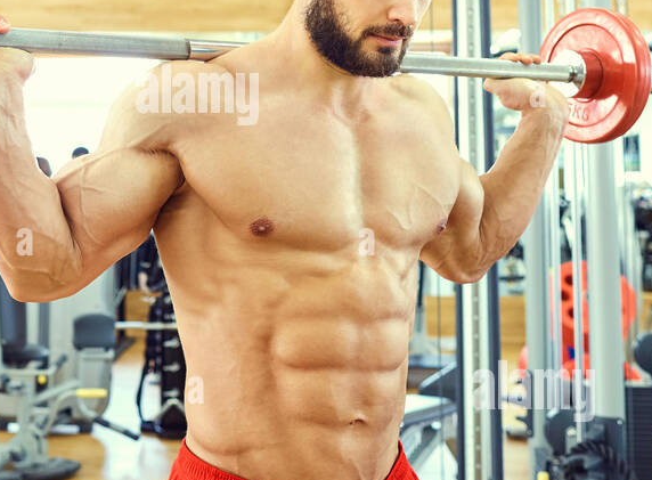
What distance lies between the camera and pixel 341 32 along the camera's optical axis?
1.27 meters

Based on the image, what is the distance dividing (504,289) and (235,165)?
6.59 metres

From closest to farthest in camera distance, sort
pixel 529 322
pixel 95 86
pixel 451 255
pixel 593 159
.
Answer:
pixel 451 255
pixel 593 159
pixel 529 322
pixel 95 86

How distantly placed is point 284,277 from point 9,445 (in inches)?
128

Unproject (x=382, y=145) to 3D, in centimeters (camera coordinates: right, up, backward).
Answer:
(9, 15, -145)

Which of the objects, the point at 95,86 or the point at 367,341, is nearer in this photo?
the point at 367,341

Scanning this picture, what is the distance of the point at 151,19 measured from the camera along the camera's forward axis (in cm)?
679

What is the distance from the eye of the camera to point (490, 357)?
2.41 m

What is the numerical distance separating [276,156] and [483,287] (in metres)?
1.24

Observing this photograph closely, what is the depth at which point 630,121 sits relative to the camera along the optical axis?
65.1 inches

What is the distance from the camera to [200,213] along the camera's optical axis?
1.34 metres

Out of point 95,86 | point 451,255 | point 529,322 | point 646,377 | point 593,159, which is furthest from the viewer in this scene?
point 95,86

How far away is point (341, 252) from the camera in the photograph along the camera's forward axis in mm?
1369

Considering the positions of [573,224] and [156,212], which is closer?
[156,212]

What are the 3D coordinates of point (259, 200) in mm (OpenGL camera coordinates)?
(-99, 59, -1312)

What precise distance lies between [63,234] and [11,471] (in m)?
3.25

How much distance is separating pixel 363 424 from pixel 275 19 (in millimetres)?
5809

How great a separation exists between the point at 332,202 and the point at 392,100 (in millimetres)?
258

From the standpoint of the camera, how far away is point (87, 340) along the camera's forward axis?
4622 millimetres

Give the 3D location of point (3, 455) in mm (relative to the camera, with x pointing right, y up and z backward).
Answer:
(-1492, -999, -4084)

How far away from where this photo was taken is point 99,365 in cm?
494

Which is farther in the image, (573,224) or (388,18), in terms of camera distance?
(573,224)

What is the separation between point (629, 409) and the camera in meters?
2.97
